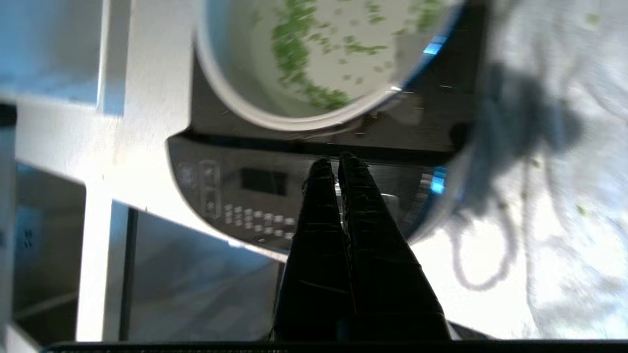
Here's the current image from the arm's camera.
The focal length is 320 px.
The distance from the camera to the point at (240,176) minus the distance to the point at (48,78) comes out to -29.3 cm.
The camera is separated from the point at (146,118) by 60.6 cm.
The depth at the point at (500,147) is 31.7 cm.
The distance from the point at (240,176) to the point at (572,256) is 29.3 cm.
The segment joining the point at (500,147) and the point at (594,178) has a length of 7.8 cm.
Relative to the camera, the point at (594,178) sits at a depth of 27.0 cm.
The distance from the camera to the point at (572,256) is 27.3 cm.
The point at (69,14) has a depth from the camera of 55.2 cm.
